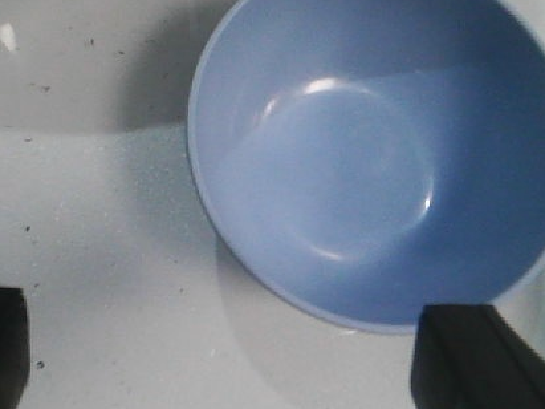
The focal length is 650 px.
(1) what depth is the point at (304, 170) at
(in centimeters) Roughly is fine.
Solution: 28 centimeters
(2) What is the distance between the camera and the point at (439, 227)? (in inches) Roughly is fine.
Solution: 10 inches
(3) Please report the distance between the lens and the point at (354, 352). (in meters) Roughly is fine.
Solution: 0.26 meters
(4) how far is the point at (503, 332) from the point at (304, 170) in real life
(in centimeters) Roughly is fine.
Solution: 18 centimeters
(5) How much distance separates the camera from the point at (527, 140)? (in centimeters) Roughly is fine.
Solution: 24 centimeters
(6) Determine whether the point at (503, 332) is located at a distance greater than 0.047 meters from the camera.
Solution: Yep
